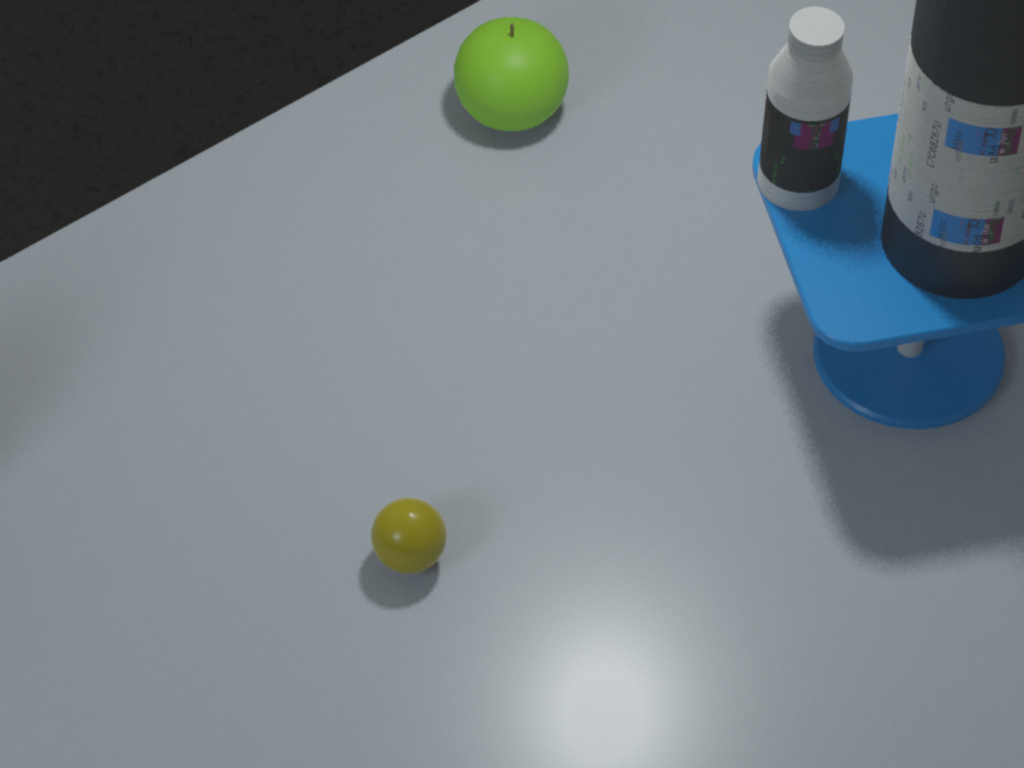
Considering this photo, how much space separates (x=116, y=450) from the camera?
6.259 feet

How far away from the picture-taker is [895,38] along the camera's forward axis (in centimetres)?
212.9

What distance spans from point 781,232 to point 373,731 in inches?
14.34

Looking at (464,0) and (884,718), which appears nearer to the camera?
(884,718)

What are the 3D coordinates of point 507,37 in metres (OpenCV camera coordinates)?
(-0.003, -0.215, 2.030)

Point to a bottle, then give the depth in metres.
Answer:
(806, 113), 1.801 metres

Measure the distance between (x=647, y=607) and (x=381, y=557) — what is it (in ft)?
0.501

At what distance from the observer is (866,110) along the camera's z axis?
2.088m

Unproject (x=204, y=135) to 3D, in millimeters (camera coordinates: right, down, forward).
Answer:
(-310, -251, 3295)

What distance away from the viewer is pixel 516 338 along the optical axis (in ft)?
6.447

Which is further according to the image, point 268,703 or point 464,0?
point 464,0

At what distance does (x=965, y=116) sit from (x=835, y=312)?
0.509 feet

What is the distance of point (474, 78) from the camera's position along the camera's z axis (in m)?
2.030

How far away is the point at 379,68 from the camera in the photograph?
2.106 m

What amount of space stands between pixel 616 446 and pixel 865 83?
0.341m

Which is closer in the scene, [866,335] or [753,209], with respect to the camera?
[866,335]

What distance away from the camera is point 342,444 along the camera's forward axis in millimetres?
1913

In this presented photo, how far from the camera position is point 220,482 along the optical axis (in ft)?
6.214
